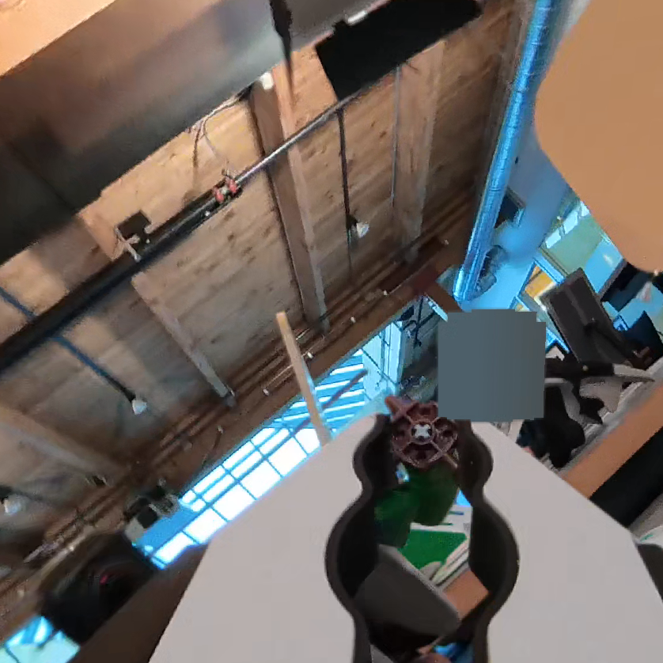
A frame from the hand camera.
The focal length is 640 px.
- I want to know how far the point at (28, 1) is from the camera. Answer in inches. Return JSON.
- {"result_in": 96.8}
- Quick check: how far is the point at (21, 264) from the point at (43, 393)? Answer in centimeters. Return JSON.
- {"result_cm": 124.9}
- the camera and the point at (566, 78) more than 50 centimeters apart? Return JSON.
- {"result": true}
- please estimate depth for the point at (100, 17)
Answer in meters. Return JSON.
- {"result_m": 2.607}
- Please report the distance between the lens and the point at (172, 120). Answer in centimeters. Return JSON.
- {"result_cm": 243.4}
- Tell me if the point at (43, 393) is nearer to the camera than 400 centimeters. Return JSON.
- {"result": false}
